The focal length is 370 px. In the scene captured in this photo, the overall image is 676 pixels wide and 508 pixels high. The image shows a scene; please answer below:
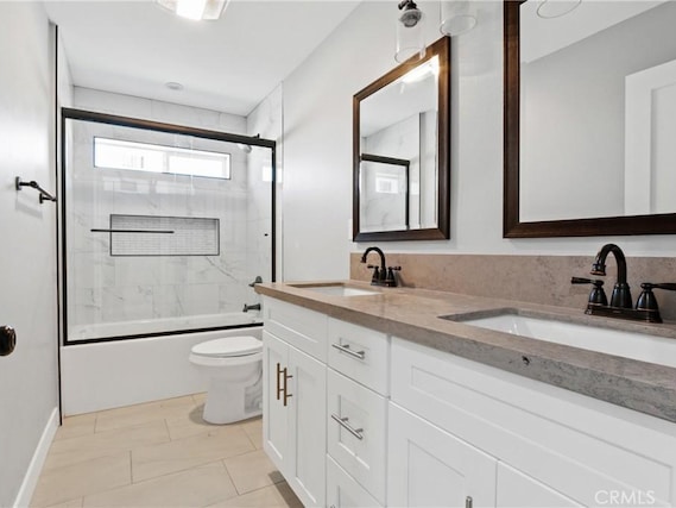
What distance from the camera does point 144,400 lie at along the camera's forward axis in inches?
99.9

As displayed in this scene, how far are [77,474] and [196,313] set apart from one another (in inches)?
65.9

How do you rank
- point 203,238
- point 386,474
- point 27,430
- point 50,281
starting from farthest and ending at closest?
1. point 203,238
2. point 50,281
3. point 27,430
4. point 386,474

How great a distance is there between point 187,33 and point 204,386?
2438mm

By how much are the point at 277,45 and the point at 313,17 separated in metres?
0.39

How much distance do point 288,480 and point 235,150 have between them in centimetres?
280

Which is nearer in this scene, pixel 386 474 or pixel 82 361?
pixel 386 474

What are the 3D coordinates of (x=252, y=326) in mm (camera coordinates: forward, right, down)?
(3086, -727, 611)

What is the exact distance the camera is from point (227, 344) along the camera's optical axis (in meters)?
2.39

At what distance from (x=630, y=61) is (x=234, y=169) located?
3045 mm

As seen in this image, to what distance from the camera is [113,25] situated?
221 cm

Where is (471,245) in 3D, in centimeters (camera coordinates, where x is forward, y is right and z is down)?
(149, 52, -3)

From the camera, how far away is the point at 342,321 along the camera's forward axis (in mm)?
1170

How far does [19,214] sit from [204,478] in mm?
1406

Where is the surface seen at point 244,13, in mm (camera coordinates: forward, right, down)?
(2131, -552, -1402)

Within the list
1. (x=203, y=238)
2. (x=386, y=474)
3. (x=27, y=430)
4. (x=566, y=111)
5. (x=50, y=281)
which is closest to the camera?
(x=386, y=474)

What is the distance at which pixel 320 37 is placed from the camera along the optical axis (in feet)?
7.88

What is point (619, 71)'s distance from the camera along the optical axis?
1085mm

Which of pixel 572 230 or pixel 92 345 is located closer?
pixel 572 230

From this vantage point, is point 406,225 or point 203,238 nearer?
point 406,225

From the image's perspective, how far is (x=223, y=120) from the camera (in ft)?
12.1

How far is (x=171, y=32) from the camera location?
7.53ft

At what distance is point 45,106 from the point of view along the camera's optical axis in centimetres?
195
